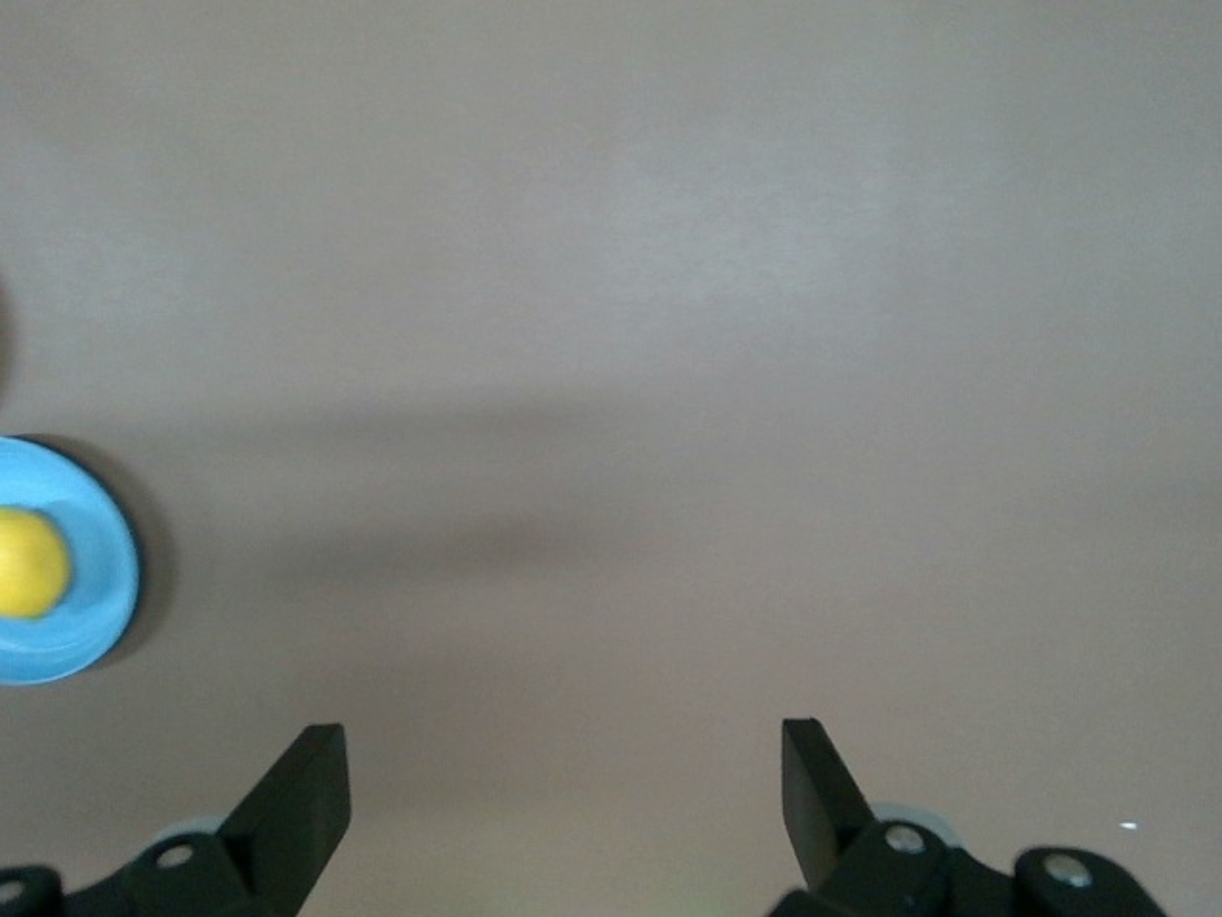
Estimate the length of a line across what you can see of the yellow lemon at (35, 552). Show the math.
Actual size ≈ 7.7 cm
Endpoints: (35, 512), (35, 616)
Size in the image = 616 - 512 = 104 px
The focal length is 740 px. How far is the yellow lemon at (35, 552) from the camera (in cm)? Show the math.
Depth = focal length · actual size / size in the image = 740 · 7.7 / 104 = 54.8 cm
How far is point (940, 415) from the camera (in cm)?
55.7
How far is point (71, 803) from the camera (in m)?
0.626
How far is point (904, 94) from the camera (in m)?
0.514
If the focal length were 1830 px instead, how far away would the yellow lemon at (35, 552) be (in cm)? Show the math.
Depth = focal length · actual size / size in the image = 1830 · 7.7 / 104 = 135.5 cm
